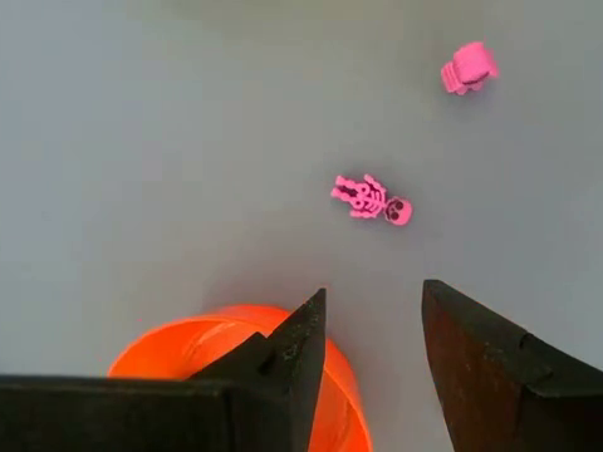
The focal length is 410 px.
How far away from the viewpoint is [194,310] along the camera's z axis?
0.205 m

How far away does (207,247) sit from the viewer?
0.652 feet

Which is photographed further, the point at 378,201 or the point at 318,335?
the point at 378,201

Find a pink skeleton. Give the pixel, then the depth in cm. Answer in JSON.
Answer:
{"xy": [372, 200], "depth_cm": 16.9}

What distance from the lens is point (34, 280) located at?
221 millimetres

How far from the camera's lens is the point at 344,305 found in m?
0.188

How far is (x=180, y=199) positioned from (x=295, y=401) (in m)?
0.149

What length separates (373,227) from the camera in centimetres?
18.1

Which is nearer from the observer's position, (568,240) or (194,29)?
(568,240)

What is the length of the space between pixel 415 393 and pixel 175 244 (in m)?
0.135

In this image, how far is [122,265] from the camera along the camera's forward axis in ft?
0.687

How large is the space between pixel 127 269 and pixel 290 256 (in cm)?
8.5

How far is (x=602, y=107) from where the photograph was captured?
0.155 meters

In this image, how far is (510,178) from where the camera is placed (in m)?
0.166

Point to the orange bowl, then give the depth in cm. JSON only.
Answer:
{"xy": [204, 349], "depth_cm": 19.9}

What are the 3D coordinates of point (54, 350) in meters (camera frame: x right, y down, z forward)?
(-0.133, 0.067, 0.225)

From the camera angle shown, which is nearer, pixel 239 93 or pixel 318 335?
pixel 318 335

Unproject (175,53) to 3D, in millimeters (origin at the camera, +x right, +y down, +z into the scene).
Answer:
(-57, -79, 189)

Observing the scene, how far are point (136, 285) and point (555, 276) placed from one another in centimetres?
19.7
